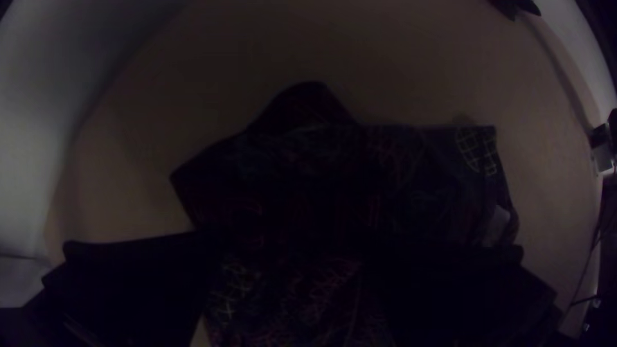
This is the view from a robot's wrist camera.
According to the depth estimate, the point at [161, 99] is 20 centimetres from the camera.
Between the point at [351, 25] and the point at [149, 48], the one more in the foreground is the point at [351, 25].
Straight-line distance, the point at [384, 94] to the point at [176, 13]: 32 centimetres.
